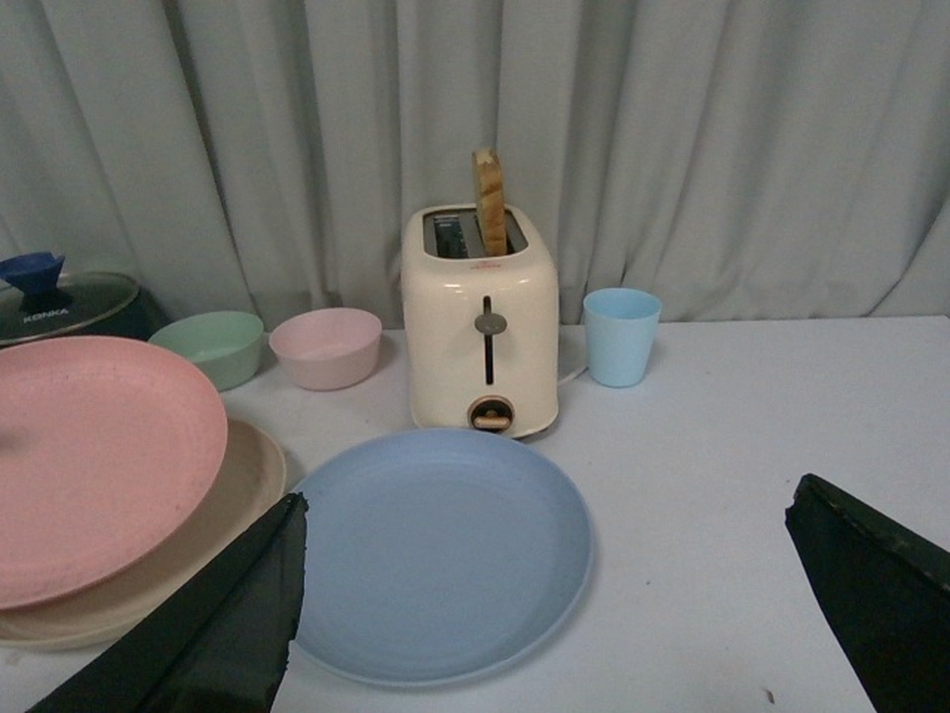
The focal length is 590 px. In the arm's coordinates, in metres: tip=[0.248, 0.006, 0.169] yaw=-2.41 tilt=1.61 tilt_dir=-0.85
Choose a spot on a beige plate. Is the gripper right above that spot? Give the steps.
Beige plate: pixel (100, 612)
Where the gripper would land: below the image
Offset right in the image ≈ -0.259 m
Offset up in the image ≈ 0.183 m
Image right, in the arm's axes = (cos(yaw), sin(yaw)) = (cos(-2.41), sin(-2.41)) = (-0.744, -0.668)
Image up, in the arm's axes = (-sin(yaw), cos(yaw)) = (0.668, -0.744)
Move = offset right · image right + offset up · image up = -0.259 · (-0.744, -0.668) + 0.183 · (0.668, -0.744) = (0.315, 0.037) m
Goal = tip + move = (0.248, 0.006) + (0.315, 0.037) = (0.563, 0.043) m
Distance to move = √(0.315² + 0.037²) = 0.317 m
Lined up (within 0.02 m)? 0.317 ≥ 0.02, so no
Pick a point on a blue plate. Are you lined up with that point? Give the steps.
Blue plate: pixel (450, 538)
Where the gripper would land: below the image
Offset right in the image ≈ -0.034 m
Offset up in the image ≈ 0.245 m
Image right, in the arm's axes = (cos(yaw), sin(yaw)) = (cos(-2.41), sin(-2.41)) = (-0.744, -0.668)
Image up, in the arm's axes = (-sin(yaw), cos(yaw)) = (0.668, -0.744)
Move = offset right · image right + offset up · image up = -0.034 · (-0.744, -0.668) + 0.245 · (0.668, -0.744) = (0.189, -0.160) m
Goal = tip + move = (0.248, 0.006) + (0.189, -0.160) = (0.437, -0.154) m
Distance to move = √(0.189² + (-0.160)²) = 0.248 m
Lined up (within 0.02 m)? 0.248 ≥ 0.02, so no
